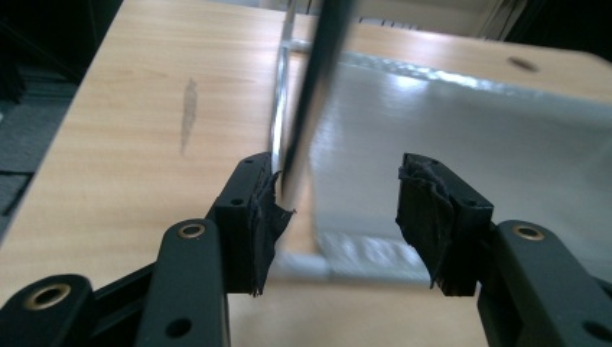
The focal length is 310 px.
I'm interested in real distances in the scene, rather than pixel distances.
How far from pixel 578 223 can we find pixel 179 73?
1.085 ft

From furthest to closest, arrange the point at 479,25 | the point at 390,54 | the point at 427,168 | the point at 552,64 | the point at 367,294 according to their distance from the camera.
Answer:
the point at 479,25 > the point at 552,64 > the point at 390,54 > the point at 367,294 > the point at 427,168

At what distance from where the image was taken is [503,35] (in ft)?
5.45

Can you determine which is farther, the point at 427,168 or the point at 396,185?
the point at 396,185

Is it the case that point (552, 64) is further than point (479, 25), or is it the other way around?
point (479, 25)

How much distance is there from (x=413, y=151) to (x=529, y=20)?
5.145 feet

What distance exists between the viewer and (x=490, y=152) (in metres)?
0.27

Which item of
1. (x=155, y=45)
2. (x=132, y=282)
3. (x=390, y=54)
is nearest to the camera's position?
(x=132, y=282)

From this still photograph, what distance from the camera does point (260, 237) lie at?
3.13 inches

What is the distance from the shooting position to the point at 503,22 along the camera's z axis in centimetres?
166.1

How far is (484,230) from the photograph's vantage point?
7.4 cm

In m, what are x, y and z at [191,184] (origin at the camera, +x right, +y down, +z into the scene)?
(-0.066, 0.006, 0.180)

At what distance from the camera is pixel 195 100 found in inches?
9.37

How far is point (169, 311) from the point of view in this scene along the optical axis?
50mm

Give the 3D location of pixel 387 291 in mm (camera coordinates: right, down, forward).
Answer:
(41, 60, 158)

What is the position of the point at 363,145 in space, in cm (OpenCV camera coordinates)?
(4.4, -2.2, 24.1)

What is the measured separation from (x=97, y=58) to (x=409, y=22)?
5.670ft

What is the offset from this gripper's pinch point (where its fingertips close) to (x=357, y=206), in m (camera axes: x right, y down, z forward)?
(0.022, 0.018, 0.083)

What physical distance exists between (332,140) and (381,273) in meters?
0.11

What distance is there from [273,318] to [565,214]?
23.3 cm

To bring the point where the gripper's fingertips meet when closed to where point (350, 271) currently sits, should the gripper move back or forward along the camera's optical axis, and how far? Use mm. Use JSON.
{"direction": "forward", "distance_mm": 50}

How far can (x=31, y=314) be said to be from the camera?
5.1cm

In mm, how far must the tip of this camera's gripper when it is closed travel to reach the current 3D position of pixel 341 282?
69

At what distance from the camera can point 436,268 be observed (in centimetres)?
8.1

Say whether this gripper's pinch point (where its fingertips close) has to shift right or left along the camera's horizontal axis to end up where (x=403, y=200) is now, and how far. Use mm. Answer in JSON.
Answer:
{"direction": "right", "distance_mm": 21}

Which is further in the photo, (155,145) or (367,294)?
(155,145)

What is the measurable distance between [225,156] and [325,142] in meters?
0.07
